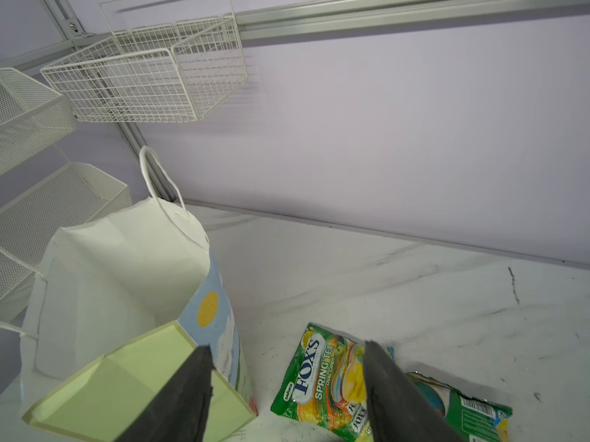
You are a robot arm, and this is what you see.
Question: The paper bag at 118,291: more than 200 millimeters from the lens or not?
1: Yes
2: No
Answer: 1

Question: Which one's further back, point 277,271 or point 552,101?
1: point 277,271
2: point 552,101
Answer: 1

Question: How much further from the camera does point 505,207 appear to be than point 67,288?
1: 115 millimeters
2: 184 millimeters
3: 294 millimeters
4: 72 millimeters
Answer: 2

